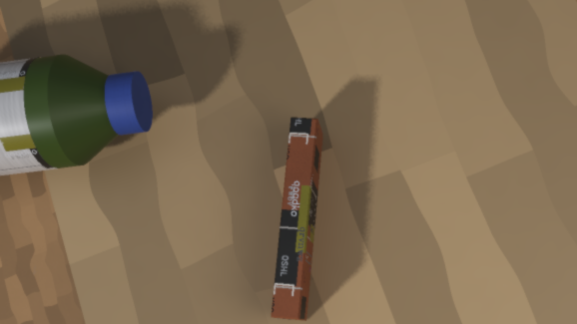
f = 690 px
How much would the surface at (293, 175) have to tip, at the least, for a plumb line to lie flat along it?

90°.

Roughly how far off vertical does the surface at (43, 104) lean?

78°.

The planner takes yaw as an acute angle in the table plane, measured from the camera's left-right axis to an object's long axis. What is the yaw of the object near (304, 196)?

84°.

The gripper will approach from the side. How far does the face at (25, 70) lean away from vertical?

60°.

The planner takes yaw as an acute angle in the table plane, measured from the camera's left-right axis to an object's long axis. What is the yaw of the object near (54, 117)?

5°.

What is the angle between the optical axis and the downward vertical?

16°.

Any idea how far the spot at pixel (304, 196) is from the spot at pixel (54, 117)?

0.120m.

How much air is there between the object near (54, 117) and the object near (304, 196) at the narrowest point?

0.072m.

